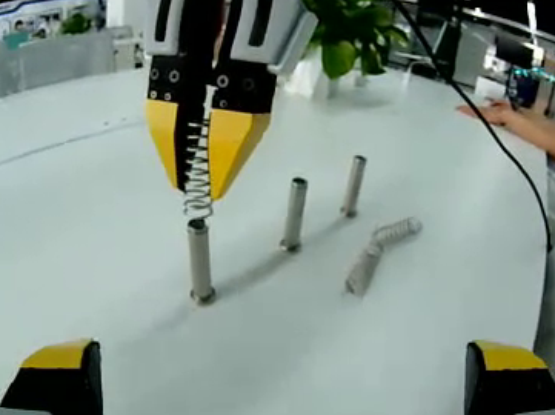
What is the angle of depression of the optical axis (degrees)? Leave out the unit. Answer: 32
